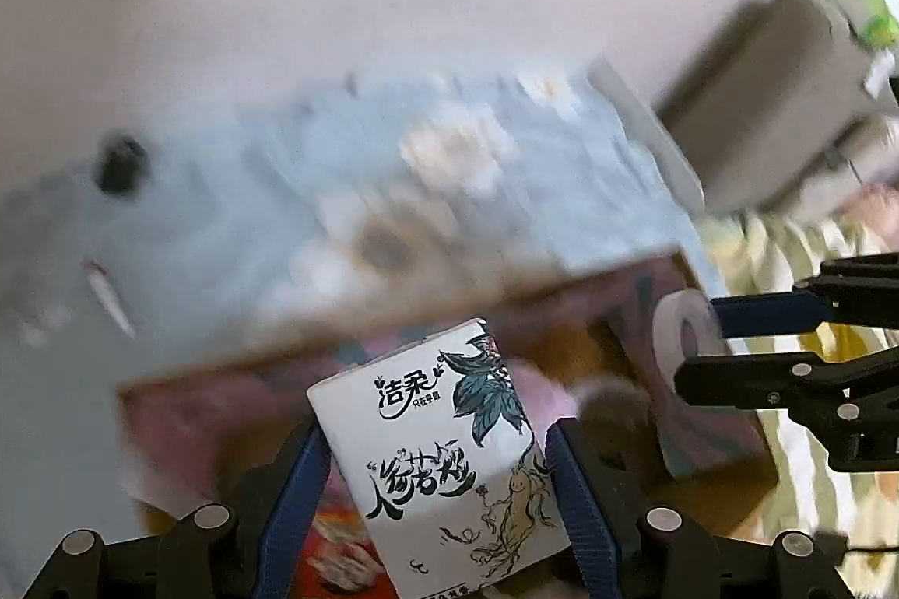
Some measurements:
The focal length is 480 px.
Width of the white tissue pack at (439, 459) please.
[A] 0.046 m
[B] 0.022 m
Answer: [A] 0.046 m
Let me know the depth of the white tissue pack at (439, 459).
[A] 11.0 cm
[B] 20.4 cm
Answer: [A] 11.0 cm
